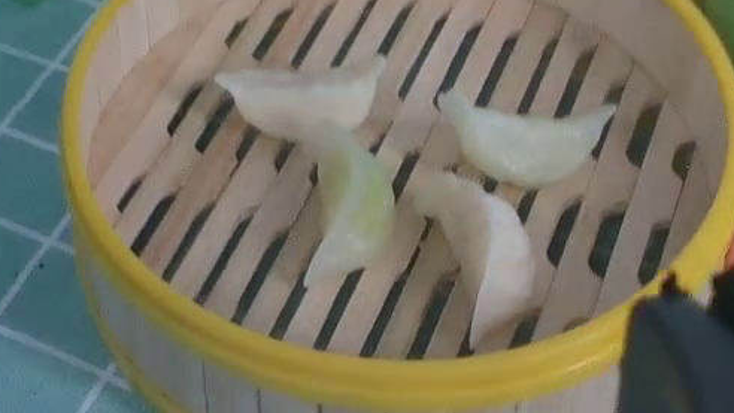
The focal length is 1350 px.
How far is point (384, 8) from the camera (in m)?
0.529
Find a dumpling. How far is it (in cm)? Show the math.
Pixel: (287, 100)
Edge pixels: (238, 108), (374, 94)
Size in pixels = √((374 − 238)² + (108 − 94)²) = 137 px
Real size ≈ 4.8 cm
Distance from the camera = focal length × real size / size in pixels = 1350 × 4.8 / 137 = 47.3 cm
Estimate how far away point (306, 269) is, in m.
0.443
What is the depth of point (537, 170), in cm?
44.8
